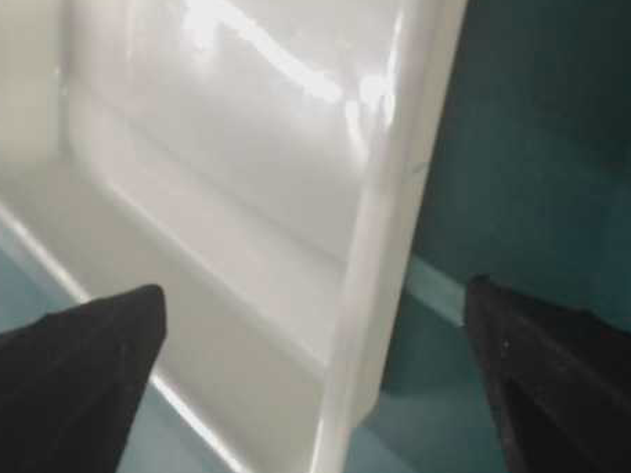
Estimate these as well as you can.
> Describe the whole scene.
A glossy white, tray-like container with raised walls fills much of the view, seen up close and tilted. It is against a dark teal surface on the right, with a lighter blue-grey area at the lower left. Two dark gripper fingers reach in from the left and right edges.
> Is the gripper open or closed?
Open
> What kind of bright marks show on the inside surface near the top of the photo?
Shiny white light reflections
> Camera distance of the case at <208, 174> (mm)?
The case at <208, 174> sits about 339 mm away.
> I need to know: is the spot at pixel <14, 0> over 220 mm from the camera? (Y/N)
Y.
